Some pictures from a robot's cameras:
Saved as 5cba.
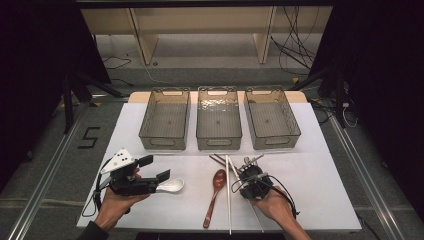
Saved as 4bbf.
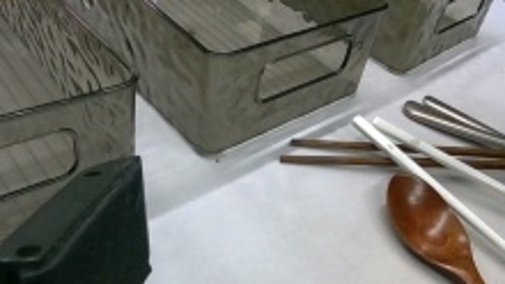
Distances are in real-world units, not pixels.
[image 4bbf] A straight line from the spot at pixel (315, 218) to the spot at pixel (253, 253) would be 0.05 meters long.
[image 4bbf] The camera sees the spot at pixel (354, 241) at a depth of 0.28 meters.
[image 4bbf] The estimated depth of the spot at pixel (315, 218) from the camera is 0.29 meters.
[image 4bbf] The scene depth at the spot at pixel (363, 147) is 0.34 meters.
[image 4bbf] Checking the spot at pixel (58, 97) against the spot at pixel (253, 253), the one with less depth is the spot at pixel (253, 253).
